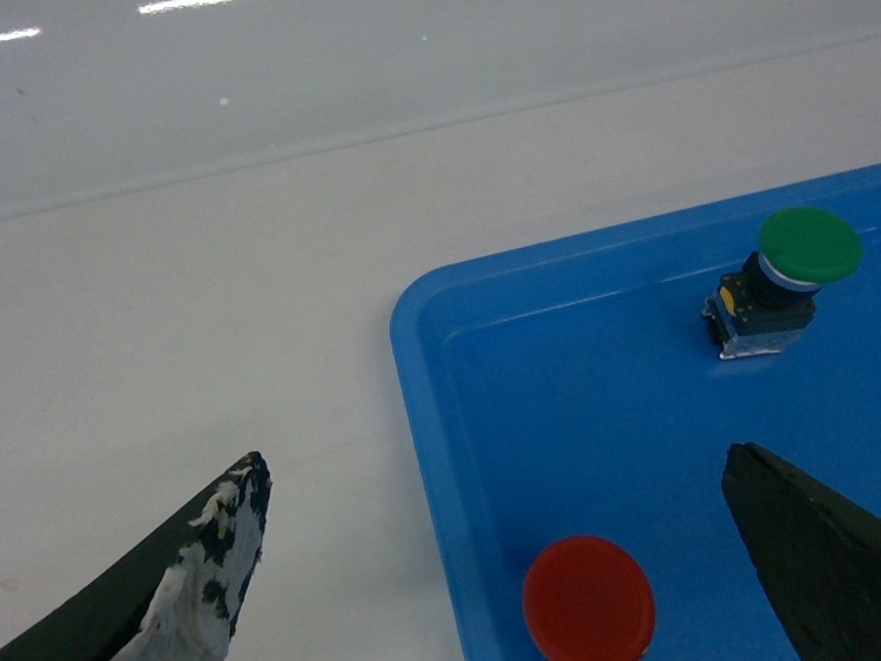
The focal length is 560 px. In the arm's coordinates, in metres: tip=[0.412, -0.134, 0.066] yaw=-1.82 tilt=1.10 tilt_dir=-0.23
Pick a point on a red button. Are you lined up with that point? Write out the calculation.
Red button: at (588, 602)
Spot straight below the gripper: (499, 596)
Offset right in the picture ≈ 0.024 m
Offset up in the picture ≈ -0.010 m
Picture right, in the arm's axes = (cos(yaw), sin(yaw)) = (cos(-1.82), sin(-1.82)) = (-0.247, -0.969)
Picture up, in the arm's axes = (-sin(yaw), cos(yaw)) = (0.969, -0.247)
Move = offset right × picture right + offset up × picture up = 0.024 × (-0.247, -0.969) + (-0.010) × (0.969, -0.247) = (-0.016, -0.021) m
Target = tip + move = (0.412, -0.134) + (-0.016, -0.021) = (0.396, -0.155) m
Distance to move = √((-0.016)² + (-0.021)²) = 0.026 m
Lined up (within 0.02 m)? 0.026 ≥ 0.02, so no
